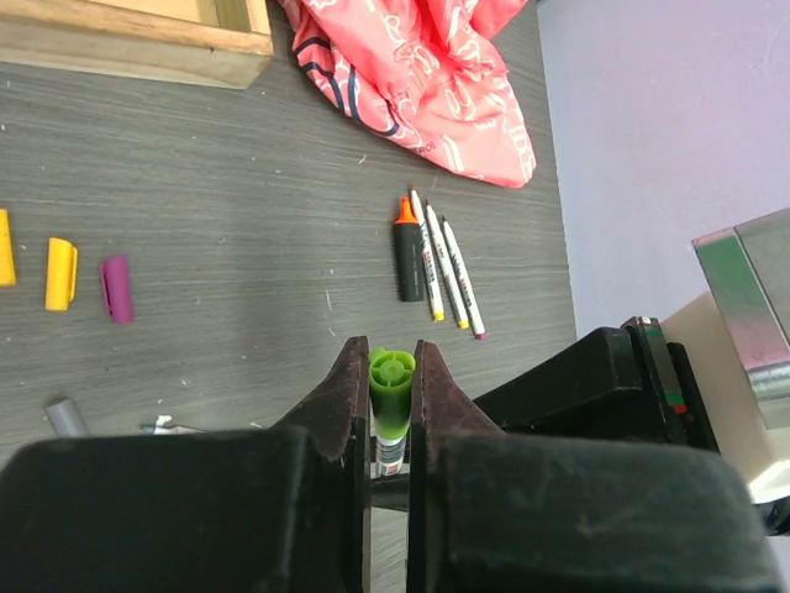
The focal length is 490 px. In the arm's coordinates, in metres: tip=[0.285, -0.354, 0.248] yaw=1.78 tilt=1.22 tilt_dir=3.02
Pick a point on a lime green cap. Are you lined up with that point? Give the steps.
Lime green cap: pixel (390, 373)
Spot straight below the gripper: (164, 376)
Gap right in the picture ≈ -0.015 m (measured in the arm's xy plane; from this camera angle, the point appears right of the landing spot)
Gap up in the picture ≈ -0.007 m
Picture right, in the arm's axes = (cos(yaw), sin(yaw)) = (cos(1.78), sin(1.78)) = (-0.208, 0.978)
Picture up, in the arm's axes = (-sin(yaw), cos(yaw)) = (-0.978, -0.208)
Move = gap right * picture right + gap up * picture up = -0.015 * (-0.208, 0.978) + (-0.007) * (-0.978, -0.208) = (0.010, -0.013) m
Target = tip + move = (0.285, -0.354) + (0.010, -0.013) = (0.295, -0.367) m
Distance to move = sqrt(0.010^2 + (-0.013)^2) = 0.016 m
Lined up (within 0.02 m)? 0.016 < 0.02, so yes
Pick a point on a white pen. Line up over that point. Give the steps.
White pen: pixel (464, 283)
Spot straight below the gripper: (164, 376)
Gap right in the picture ≈ 0.276 m
Gap up in the picture ≈ 0.105 m
Picture right, in the arm's axes = (cos(yaw), sin(yaw)) = (cos(1.78), sin(1.78)) = (-0.208, 0.978)
Picture up, in the arm's axes = (-sin(yaw), cos(yaw)) = (-0.978, -0.208)
Move = gap right * picture right + gap up * picture up = 0.276 * (-0.208, 0.978) + 0.105 * (-0.978, -0.208) = (-0.160, 0.248) m
Target = tip + move = (0.285, -0.354) + (-0.160, 0.248) = (0.125, -0.106) m
Distance to move = sqrt((-0.160)^2 + 0.248^2) = 0.295 m
Lined up before the move (within 0.02 m)? 0.295 >= 0.02, so no
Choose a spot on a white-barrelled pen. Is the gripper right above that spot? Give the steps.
White-barrelled pen: pixel (432, 278)
Spot straight below the gripper: (164, 376)
Gap right in the picture ≈ 0.229 m
Gap up in the picture ≈ 0.103 m
Picture right, in the arm's axes = (cos(yaw), sin(yaw)) = (cos(1.78), sin(1.78)) = (-0.208, 0.978)
Picture up, in the arm's axes = (-sin(yaw), cos(yaw)) = (-0.978, -0.208)
Move = gap right * picture right + gap up * picture up = 0.229 * (-0.208, 0.978) + 0.103 * (-0.978, -0.208) = (-0.148, 0.203) m
Target = tip + move = (0.285, -0.354) + (-0.148, 0.203) = (0.137, -0.151) m
Distance to move = sqrt((-0.148)^2 + 0.203^2) = 0.251 m
Lined up (within 0.02 m)? 0.251 >= 0.02, so no
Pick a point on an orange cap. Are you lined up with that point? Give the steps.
Orange cap: pixel (407, 216)
Spot straight below the gripper: (164, 376)
Gap right in the picture ≈ 0.192 m
Gap up in the picture ≈ 0.154 m
Picture right, in the arm's axes = (cos(yaw), sin(yaw)) = (cos(1.78), sin(1.78)) = (-0.208, 0.978)
Picture up, in the arm's axes = (-sin(yaw), cos(yaw)) = (-0.978, -0.208)
Move = gap right * picture right + gap up * picture up = 0.192 * (-0.208, 0.978) + 0.154 * (-0.978, -0.208) = (-0.191, 0.156) m
Target = tip + move = (0.285, -0.354) + (-0.191, 0.156) = (0.094, -0.198) m
Distance to move = sqrt((-0.191)^2 + 0.156^2) = 0.247 m
Lined up (within 0.02 m)? 0.247 >= 0.02, so no
